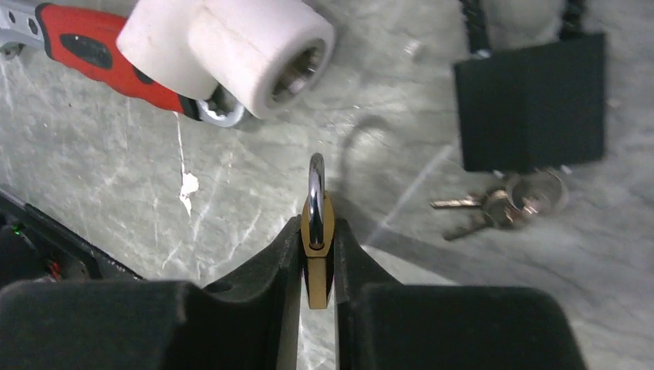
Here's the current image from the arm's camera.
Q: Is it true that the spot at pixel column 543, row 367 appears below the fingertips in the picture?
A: Yes.
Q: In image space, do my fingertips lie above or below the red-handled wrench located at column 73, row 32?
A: Below.
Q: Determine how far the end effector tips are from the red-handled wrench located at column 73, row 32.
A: Approximately 152 mm.
